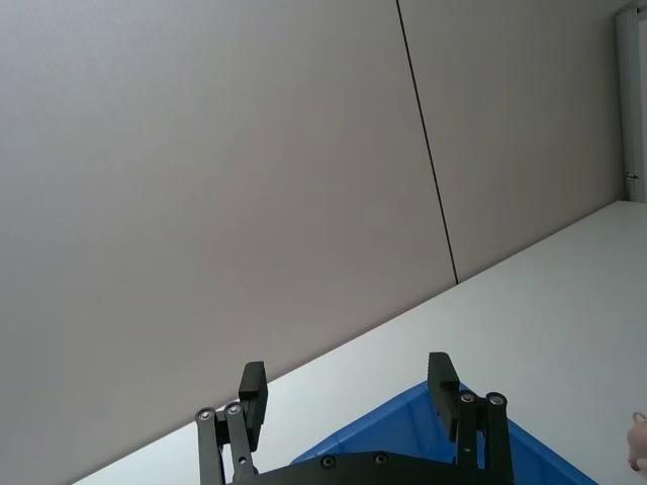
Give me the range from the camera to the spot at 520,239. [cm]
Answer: Along the camera's viewing axis, the spot at 520,239 is 72.9 centimeters out.
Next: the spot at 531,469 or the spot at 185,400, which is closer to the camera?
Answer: Looking at the spot at 531,469 and the spot at 185,400, what sits nearer the lens is the spot at 531,469.
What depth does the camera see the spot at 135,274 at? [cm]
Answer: The depth at the spot at 135,274 is 47.8 centimeters.
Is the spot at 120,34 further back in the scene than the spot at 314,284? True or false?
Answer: False.
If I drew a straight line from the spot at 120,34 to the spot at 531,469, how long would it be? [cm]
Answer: The segment joining the spot at 120,34 and the spot at 531,469 has a length of 56.6 centimeters.
